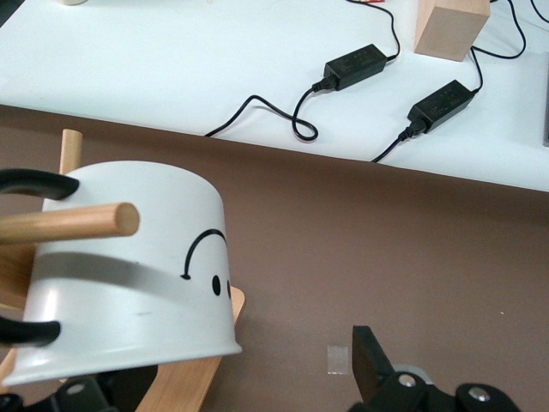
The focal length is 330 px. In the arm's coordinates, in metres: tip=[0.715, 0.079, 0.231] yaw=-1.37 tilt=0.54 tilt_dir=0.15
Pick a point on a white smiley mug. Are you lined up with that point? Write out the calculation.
White smiley mug: pixel (141, 299)
Where the gripper would land: (263, 356)
Offset right in the image ≈ -0.040 m
Offset up in the image ≈ 0.008 m
Image right, in the arm's axes = (cos(yaw), sin(yaw)) = (cos(-1.37), sin(-1.37)) = (0.199, -0.980)
Image up, in the arm's axes = (-sin(yaw), cos(yaw)) = (0.980, 0.199)
Move = offset right · image right + offset up · image up = -0.040 · (0.199, -0.980) + 0.008 · (0.980, 0.199) = (0.000, 0.041) m
New position = tip + move = (0.715, 0.079) + (0.000, 0.041) = (0.715, 0.120) m
Length of the move = √(0.000² + 0.041²) = 0.041 m
Lined up (within 0.02 m)? 0.041 ≥ 0.02, so no
